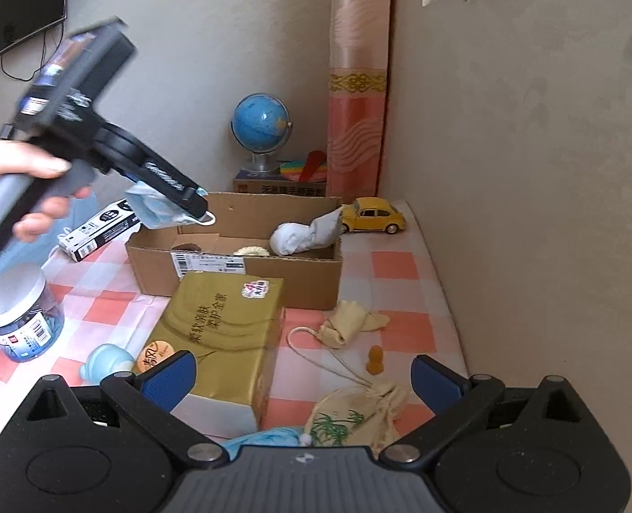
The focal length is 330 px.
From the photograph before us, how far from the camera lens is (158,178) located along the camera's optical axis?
0.223 meters

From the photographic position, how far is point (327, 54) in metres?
1.079

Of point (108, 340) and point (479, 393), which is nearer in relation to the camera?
point (479, 393)

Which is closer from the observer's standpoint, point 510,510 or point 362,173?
point 510,510

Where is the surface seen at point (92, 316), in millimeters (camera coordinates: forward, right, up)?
(321, -258, -66)

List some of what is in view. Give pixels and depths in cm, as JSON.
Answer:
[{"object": "yellow toy car", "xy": [373, 215], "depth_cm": 47.2}, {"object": "globe", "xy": [261, 125], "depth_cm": 104.4}, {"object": "black-and-white carton", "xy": [101, 229], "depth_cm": 44.7}, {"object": "drawstring pouch", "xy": [361, 410], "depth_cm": 20.5}, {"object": "mask", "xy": [155, 208], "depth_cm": 25.6}, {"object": "box", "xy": [245, 280], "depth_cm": 28.8}]

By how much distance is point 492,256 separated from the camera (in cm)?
26.9

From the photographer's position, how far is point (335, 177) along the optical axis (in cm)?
91.0

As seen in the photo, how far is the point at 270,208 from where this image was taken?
0.425m

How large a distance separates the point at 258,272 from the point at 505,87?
0.290m

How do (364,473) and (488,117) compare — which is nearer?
(364,473)

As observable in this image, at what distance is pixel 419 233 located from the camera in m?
0.490

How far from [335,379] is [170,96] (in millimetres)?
1317

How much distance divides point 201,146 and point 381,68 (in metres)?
0.832

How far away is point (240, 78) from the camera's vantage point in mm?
1134

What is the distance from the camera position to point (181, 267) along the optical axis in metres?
0.320

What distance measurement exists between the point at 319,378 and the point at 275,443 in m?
0.098

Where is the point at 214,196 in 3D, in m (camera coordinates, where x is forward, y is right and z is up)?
(0.421, -0.132, 0.080)
